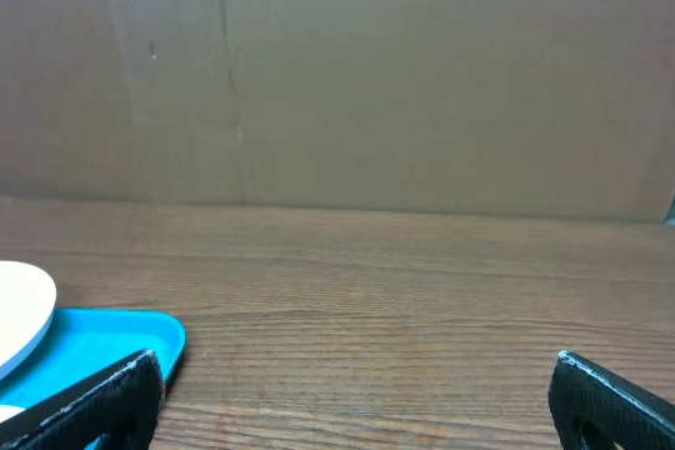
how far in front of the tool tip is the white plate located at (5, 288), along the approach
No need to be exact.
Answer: around 0.24 m
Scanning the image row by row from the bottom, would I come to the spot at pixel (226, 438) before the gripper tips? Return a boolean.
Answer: true
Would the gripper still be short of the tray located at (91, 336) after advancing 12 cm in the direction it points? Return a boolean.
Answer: true
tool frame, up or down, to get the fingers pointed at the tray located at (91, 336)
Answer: down
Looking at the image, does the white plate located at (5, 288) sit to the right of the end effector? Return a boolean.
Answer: false
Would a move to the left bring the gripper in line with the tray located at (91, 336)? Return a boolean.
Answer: true
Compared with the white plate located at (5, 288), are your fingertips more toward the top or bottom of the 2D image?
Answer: bottom
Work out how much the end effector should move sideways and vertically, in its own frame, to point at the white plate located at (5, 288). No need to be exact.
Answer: 0.33 m to the left and 0.14 m down
